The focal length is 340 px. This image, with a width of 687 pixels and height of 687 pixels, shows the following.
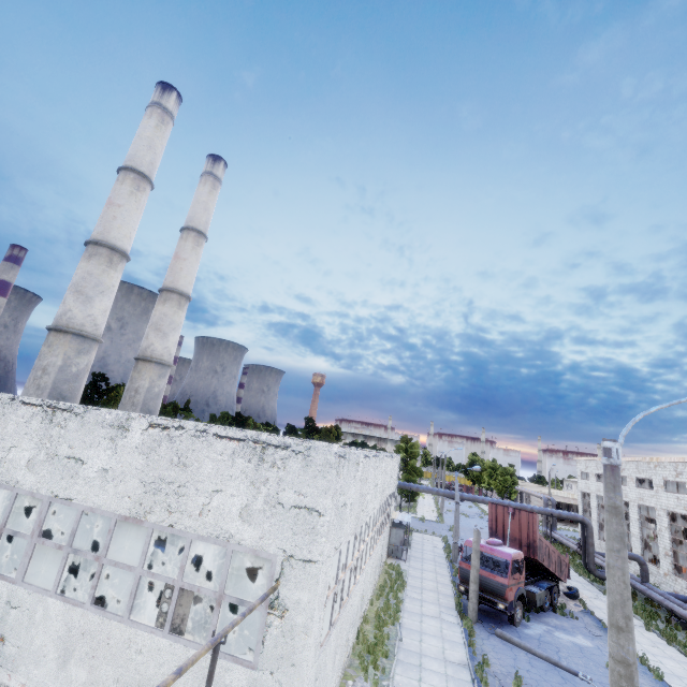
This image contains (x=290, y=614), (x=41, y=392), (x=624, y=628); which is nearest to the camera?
(x=624, y=628)

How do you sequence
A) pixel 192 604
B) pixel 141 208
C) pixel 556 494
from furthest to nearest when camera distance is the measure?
pixel 556 494, pixel 141 208, pixel 192 604

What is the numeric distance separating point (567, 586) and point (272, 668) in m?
26.8

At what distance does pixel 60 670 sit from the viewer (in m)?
9.22

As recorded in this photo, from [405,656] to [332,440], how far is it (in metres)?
26.1

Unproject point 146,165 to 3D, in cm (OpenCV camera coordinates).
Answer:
(-1452, -1310, 2533)

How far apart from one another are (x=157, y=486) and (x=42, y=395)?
15458 millimetres

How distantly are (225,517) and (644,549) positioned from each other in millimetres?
44027

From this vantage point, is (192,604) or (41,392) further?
(41,392)

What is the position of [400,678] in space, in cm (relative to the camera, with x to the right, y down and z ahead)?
(219, 1281, 1312)

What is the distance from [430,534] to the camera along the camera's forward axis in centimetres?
3797

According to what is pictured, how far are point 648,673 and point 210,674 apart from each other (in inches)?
870

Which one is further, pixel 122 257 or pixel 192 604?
pixel 122 257

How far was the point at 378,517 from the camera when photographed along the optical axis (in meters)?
20.6

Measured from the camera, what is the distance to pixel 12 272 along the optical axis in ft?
243

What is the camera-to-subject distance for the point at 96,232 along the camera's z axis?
909 inches

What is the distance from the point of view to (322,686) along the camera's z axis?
9.73 meters

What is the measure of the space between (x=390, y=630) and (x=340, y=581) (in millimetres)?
8399

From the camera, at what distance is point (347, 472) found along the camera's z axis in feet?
34.8

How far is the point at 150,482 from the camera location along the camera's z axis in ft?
33.8

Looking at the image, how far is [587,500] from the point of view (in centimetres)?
4712

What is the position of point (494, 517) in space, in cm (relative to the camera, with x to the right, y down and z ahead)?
(1030, 1192, 2347)

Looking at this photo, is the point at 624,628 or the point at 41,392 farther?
the point at 41,392
